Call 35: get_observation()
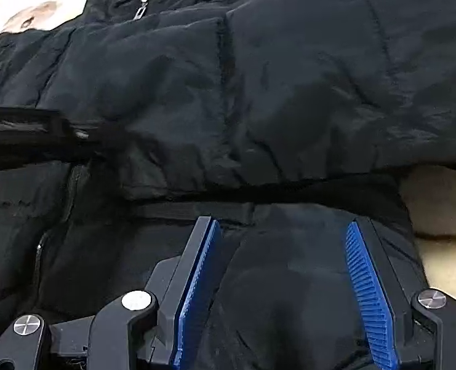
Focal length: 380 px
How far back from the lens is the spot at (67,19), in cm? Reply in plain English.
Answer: The depth is 54.8 centimeters.
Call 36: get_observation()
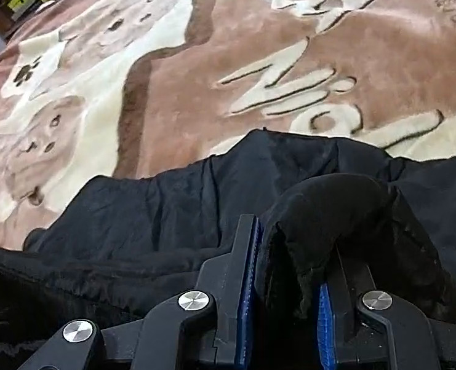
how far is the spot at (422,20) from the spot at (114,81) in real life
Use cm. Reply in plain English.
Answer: Approximately 55.0 centimeters.
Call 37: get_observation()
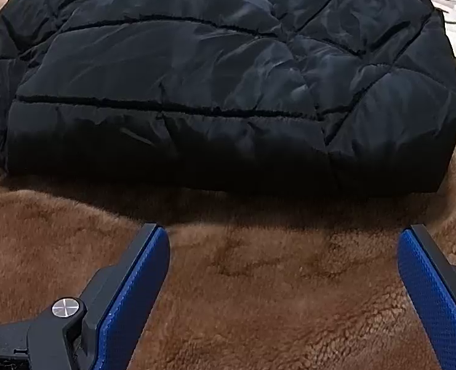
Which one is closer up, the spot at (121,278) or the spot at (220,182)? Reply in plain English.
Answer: The spot at (121,278) is closest.
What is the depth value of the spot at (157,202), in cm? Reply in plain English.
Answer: It's 30.2 centimeters away.
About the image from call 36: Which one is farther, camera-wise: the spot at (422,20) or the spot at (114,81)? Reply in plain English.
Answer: The farther one is the spot at (114,81).
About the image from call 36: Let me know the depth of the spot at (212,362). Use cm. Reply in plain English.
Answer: About 7.1 centimeters.
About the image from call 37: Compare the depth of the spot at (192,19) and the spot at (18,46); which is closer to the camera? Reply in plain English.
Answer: Closer: the spot at (192,19)
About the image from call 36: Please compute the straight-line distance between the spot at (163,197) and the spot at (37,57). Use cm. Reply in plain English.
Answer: That's roughly 92.6 centimeters.
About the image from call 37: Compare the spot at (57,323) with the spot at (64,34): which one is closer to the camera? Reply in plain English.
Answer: Pretty sure it's the spot at (57,323).
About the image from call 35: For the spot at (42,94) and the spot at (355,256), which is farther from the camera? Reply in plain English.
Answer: The spot at (42,94) is further away.
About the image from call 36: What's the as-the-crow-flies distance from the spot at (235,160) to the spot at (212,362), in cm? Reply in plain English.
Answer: Estimated: 29.6 centimeters.
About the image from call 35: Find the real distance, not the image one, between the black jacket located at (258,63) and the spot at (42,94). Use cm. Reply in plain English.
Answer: approx 22.5 centimeters
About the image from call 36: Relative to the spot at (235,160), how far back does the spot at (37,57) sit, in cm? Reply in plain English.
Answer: Estimated 66.3 centimeters.
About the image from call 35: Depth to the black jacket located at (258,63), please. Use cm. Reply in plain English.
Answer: I'd say 20.3 centimeters.
